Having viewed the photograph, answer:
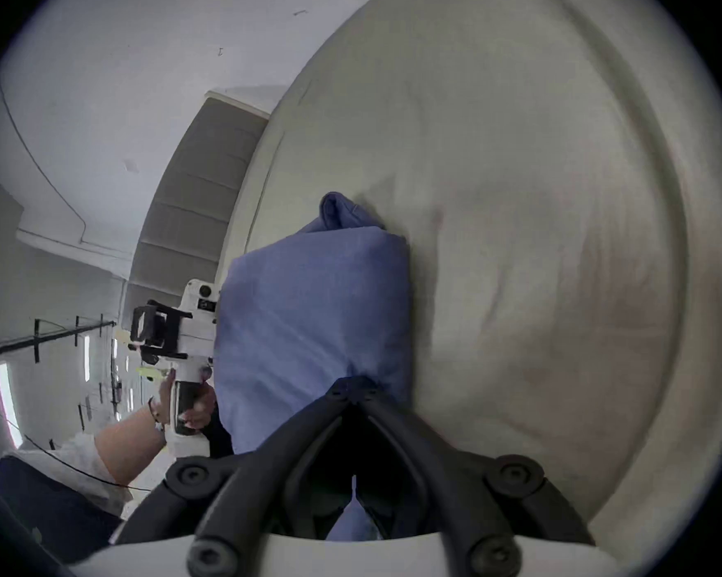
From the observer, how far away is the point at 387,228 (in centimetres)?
12.2

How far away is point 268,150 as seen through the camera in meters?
0.504

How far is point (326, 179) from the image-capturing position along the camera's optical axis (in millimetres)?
194

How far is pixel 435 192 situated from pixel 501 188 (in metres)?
0.033

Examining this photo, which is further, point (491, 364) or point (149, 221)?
point (149, 221)

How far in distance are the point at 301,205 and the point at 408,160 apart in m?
0.136

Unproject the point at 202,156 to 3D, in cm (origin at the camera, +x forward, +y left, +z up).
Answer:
(73.2, 66.8, 56.2)

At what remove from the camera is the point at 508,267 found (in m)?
0.072

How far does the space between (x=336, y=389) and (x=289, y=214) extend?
20.8 centimetres

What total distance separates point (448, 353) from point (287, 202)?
252 millimetres

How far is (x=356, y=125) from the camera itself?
0.573 ft

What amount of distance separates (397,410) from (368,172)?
0.464ft

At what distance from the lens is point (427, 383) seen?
0.086 meters

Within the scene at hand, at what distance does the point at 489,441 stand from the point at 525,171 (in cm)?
9.9

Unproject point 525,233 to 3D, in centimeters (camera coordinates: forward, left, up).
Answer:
(6.8, -5.8, 1.9)

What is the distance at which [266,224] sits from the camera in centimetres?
31.1

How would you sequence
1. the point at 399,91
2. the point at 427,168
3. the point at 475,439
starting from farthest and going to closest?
the point at 399,91 > the point at 427,168 > the point at 475,439

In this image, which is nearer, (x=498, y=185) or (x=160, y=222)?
(x=498, y=185)

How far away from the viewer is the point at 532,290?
0.064m

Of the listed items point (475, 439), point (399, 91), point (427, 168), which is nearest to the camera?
point (475, 439)

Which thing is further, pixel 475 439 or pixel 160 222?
pixel 160 222

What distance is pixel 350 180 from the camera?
0.532 ft

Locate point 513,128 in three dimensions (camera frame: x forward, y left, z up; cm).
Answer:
(7.2, -6.8, 7.0)
